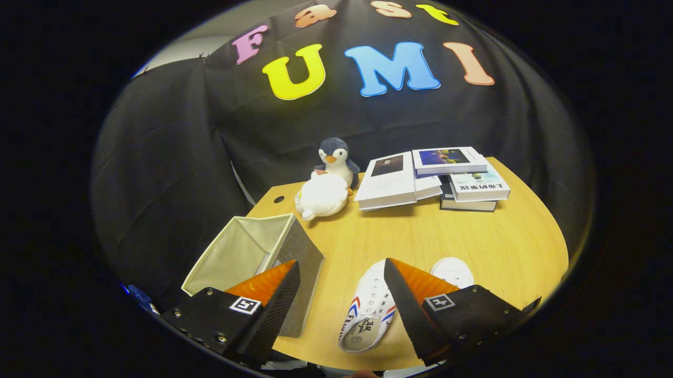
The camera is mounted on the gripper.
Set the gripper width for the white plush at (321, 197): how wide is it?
Looks like 17.3 centimeters.
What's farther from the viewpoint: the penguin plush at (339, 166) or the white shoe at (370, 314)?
The penguin plush is the more distant one.
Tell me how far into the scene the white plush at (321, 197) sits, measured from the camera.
Close to 50.5 centimeters.
